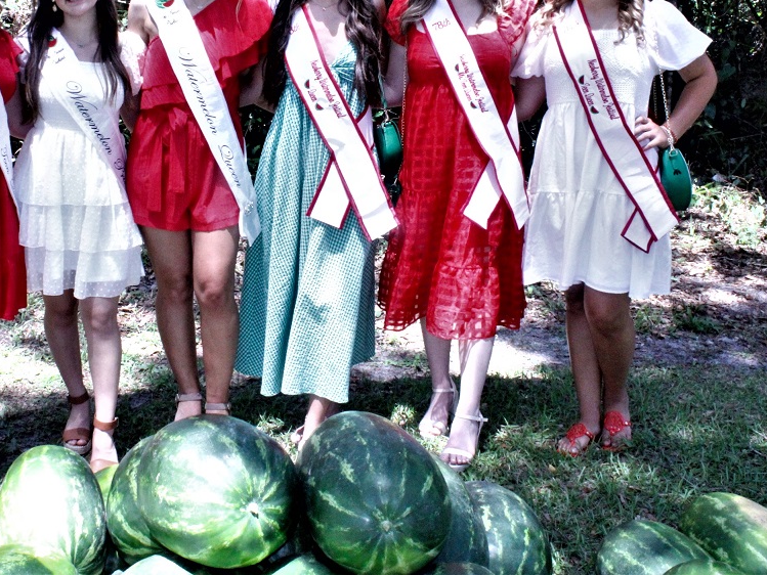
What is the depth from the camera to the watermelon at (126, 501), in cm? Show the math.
Edge pixels: (128, 451), (138, 560)
Real span across the view ≈ 17.6 cm
Span in pixels = √((138 − 128)² + (560 − 451)²) = 109 px
Focal length ≈ 980 px
Distance from the camera = focal length × real span ÷ span in pixels = 980 × 17.6 ÷ 109 = 158.2 cm
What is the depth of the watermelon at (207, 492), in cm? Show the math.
Edge pixels: (137, 492), (297, 492)
Real span across the view ≈ 24.4 cm
Span in pixels = 297 − 137 = 160 px
Distance from the camera = focal length × real span ÷ span in pixels = 980 × 24.4 ÷ 160 = 149.4 cm
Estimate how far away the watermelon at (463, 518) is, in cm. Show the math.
Edge pixels: (437, 457), (439, 564)
Real span across the view ≈ 17.3 cm
Span in pixels = √((439 − 437)² + (564 − 457)²) = 107 px
Distance from the camera = focal length × real span ÷ span in pixels = 980 × 17.3 ÷ 107 = 158.4 cm
